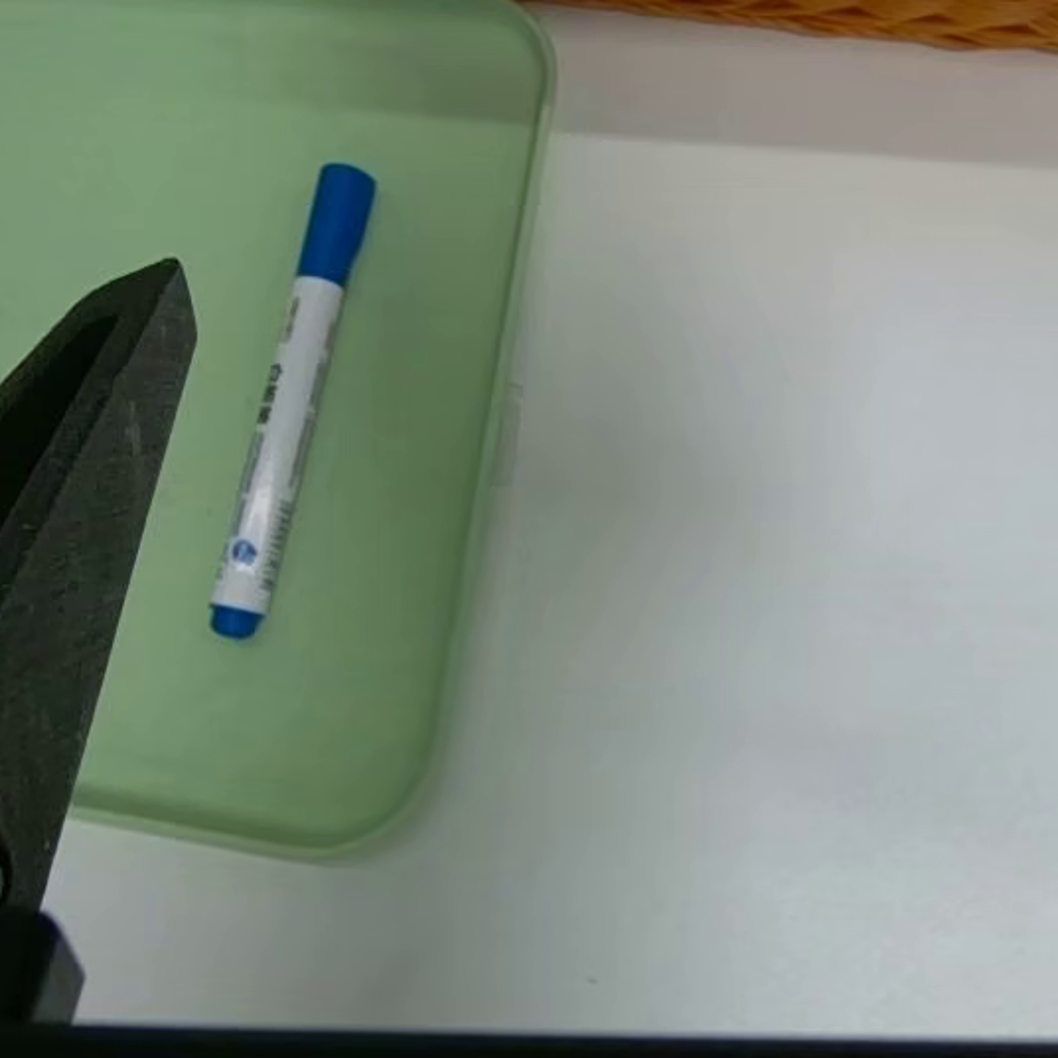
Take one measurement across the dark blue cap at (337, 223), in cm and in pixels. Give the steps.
Actual size ≈ 3.7 cm
Edges: (323, 279), (352, 166)
Size in pixels = √((352 − 323)² + (279 − 166)²) = 117 px
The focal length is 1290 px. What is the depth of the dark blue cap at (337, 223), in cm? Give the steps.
Depth = focal length × actual size ÷ size in pixels = 1290 × 3.7 ÷ 117 = 40.8 cm
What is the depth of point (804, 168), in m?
0.400
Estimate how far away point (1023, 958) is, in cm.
32.2
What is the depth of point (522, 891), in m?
0.343
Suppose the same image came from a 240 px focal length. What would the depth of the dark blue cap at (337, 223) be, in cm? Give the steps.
Depth = focal length × actual size ÷ size in pixels = 240 × 3.7 ÷ 117 = 7.6 cm
